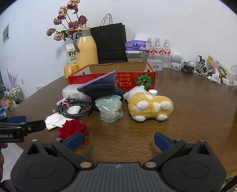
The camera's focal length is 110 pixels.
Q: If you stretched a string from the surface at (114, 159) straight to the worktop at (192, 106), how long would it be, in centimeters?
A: It's about 27.2 centimeters.
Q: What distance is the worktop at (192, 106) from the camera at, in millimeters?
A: I'd say 279 millimeters.
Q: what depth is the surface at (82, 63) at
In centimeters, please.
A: Roughly 61.5 centimeters from the viewpoint.
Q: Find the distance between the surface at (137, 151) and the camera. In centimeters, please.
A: Roughly 17.7 centimeters.
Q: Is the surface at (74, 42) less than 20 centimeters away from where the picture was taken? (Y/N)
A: N
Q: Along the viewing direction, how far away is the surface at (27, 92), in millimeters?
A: The camera is 1297 millimeters from the surface at (27, 92).
